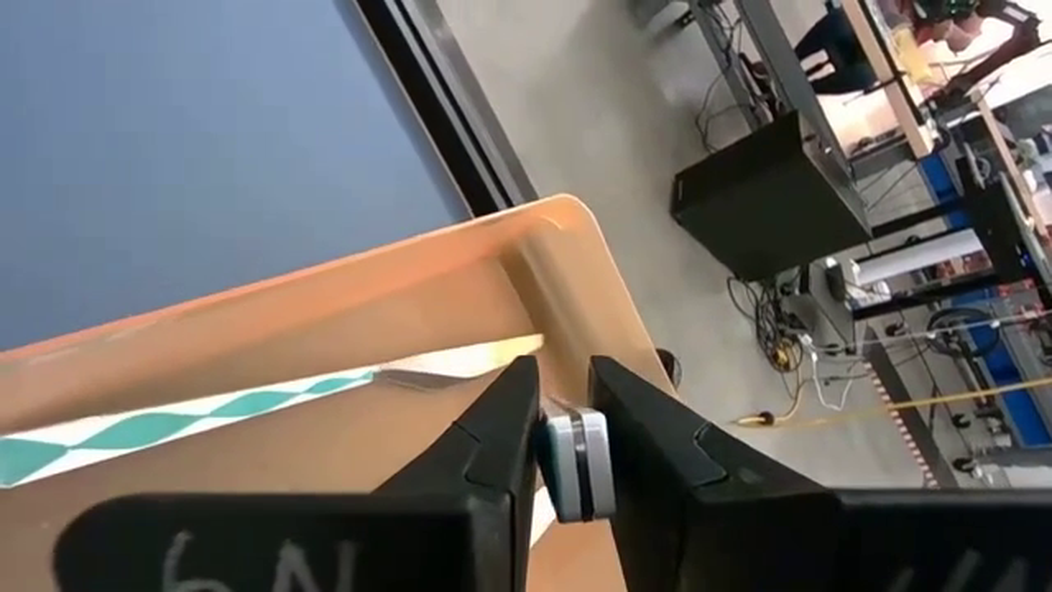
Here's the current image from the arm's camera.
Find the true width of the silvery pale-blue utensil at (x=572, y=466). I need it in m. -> It measures about 0.010 m.
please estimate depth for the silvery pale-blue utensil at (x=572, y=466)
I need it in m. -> Approximately 0.079 m.
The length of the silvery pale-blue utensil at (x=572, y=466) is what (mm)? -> 16 mm, roughly.
